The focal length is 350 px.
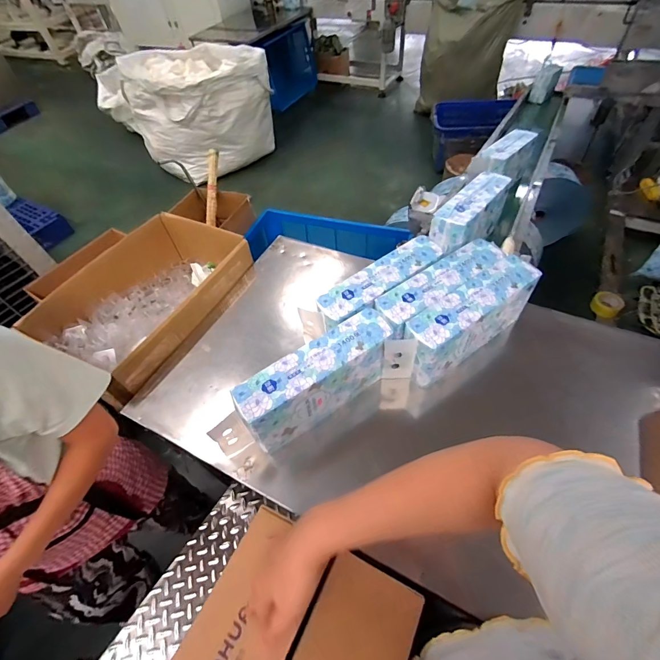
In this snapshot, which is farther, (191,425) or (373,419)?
(373,419)

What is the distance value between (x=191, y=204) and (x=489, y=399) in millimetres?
1713

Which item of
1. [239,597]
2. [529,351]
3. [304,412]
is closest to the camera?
[239,597]

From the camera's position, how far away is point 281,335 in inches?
40.39

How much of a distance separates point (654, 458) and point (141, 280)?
1.463 m

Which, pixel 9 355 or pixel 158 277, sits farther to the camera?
pixel 158 277

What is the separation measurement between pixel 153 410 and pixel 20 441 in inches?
12.59

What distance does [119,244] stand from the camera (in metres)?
1.153

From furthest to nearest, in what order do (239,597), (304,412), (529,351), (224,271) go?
1. (224,271)
2. (529,351)
3. (304,412)
4. (239,597)

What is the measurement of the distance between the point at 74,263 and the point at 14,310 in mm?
294

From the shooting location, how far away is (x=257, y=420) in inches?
24.98

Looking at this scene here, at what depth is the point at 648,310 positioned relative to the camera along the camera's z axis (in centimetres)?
177.2

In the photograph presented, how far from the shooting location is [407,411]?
37.01 inches

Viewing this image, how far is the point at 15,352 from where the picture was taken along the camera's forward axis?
48.6cm

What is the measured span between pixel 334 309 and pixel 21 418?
1.833ft

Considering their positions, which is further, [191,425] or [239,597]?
[191,425]

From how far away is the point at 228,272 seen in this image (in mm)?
1049

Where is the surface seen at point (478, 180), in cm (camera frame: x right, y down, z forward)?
(43.3, -43.4, 102.0)

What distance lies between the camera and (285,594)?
373 millimetres

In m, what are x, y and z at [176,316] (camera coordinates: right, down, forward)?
(-0.406, -0.037, 0.930)

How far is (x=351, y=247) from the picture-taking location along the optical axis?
73.76 inches

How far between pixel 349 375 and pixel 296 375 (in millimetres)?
113

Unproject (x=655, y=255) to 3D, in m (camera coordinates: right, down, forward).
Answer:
(1.879, -0.429, 2.019)
